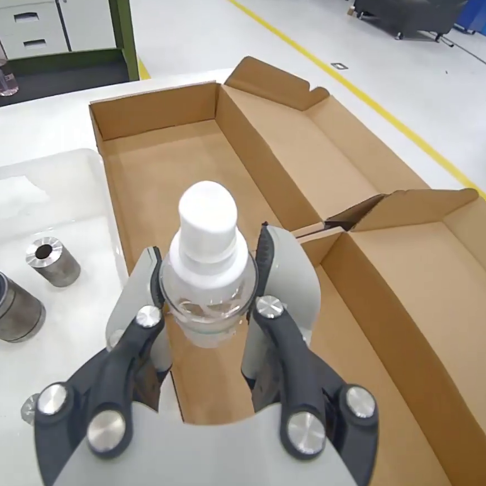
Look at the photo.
If you numbered the steel bushing and the white cap @ (208, 208) from left to right, which would get number 1: the steel bushing or the white cap @ (208, 208)?
the steel bushing

A curtain drawn across the picture starting from the right side would cover which first, the white cap @ (208, 208) or the steel bushing?
the white cap

If the two were slid sideways, each keeping its distance from the camera, until they overlapped in the picture, which of the white cap @ (208, 208) or the steel bushing would be partly hidden?
the steel bushing

